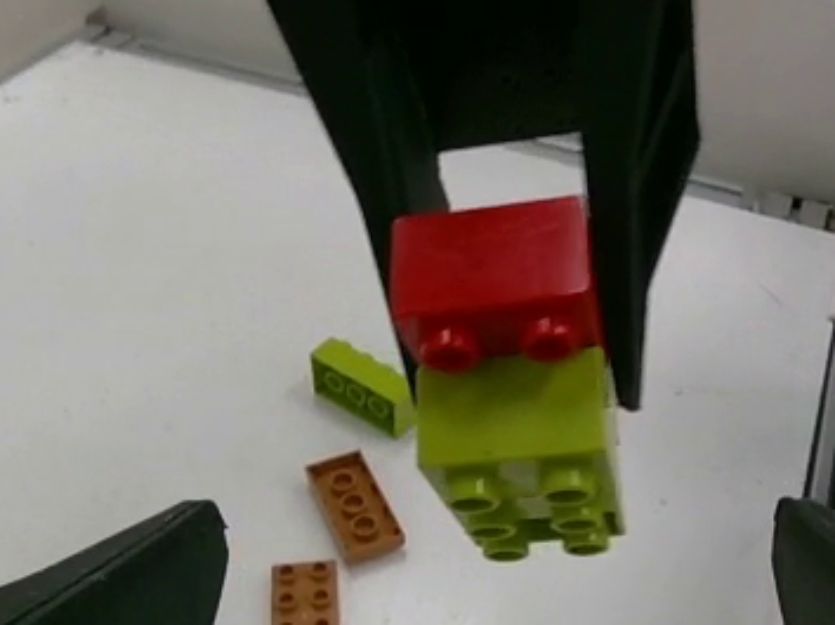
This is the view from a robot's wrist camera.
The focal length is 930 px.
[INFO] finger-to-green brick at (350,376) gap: 15.0 inches.
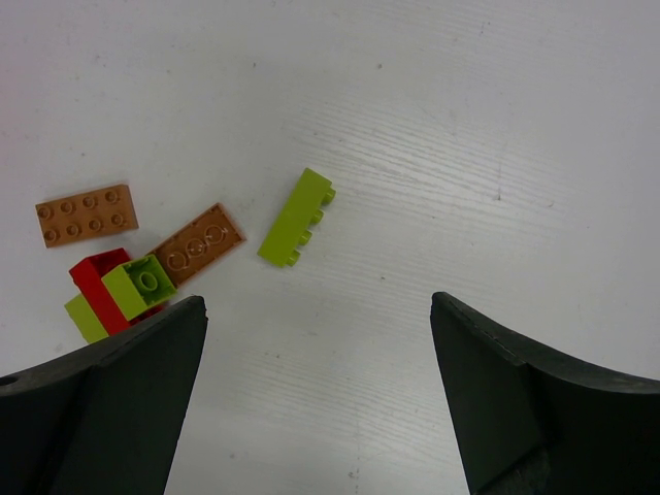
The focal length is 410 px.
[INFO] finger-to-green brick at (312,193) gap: 4.7 inches.
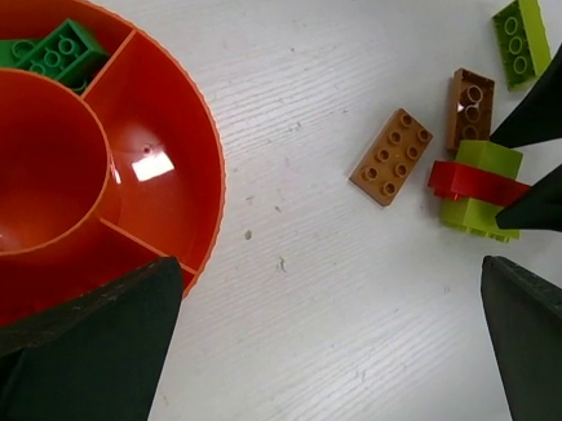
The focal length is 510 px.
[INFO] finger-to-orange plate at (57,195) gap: 6.8 inches.
